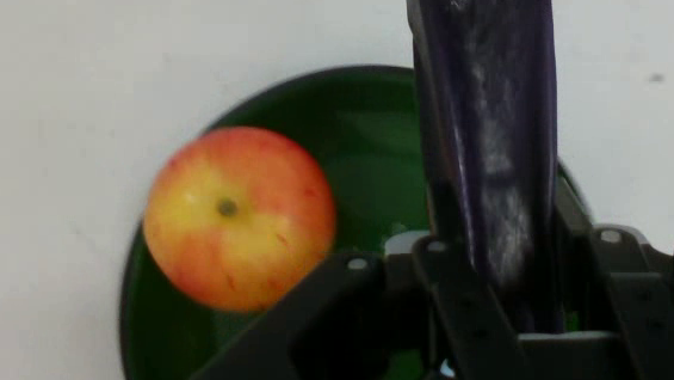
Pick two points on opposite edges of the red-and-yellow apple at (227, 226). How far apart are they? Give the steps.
Physical size ≈ 7.8 cm
Endpoints: (169, 279), (308, 155)
Size in pixels = √((308 − 169)² + (279 − 155)²) = 186 px
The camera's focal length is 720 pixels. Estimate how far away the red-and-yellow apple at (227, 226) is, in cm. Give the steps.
Depth = focal length × physical size / size in pixels = 720 × 7.8 / 186 = 30.2 cm
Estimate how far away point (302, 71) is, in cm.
39.9
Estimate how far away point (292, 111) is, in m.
0.361
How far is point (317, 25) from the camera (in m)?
0.406
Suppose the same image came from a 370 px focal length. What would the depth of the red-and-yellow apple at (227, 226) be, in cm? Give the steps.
Depth = focal length × physical size / size in pixels = 370 × 7.8 / 186 = 15.5 cm
